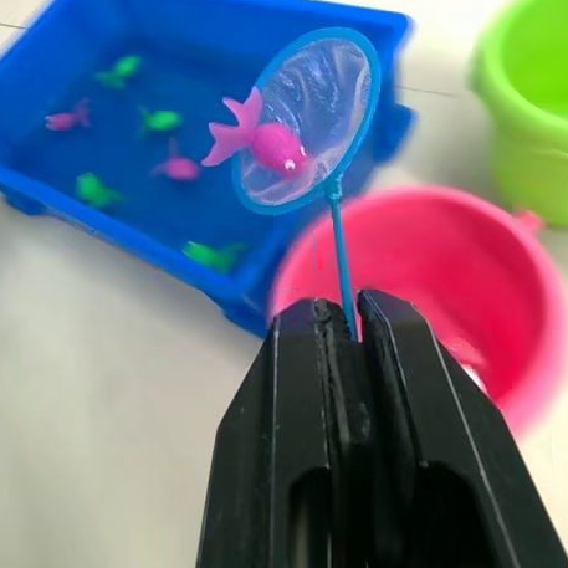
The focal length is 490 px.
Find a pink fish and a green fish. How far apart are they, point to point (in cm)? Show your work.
Pink fish: at (62, 121), depth ≈ 40.5 cm
Green fish: at (127, 67), depth ≈ 42.7 cm
Offset across the image ≈ 7.1 cm
Depth offset = 42.7 − 40.5 = 2.2 cm
Distance = √(offset across the image² + depth offset²) = √(7.1² + 2.2²) = 7.4 cm
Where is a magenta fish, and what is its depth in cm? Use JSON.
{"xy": [182, 169], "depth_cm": 35.0}
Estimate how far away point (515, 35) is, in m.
0.248
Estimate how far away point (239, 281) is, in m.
0.221
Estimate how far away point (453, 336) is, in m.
0.247
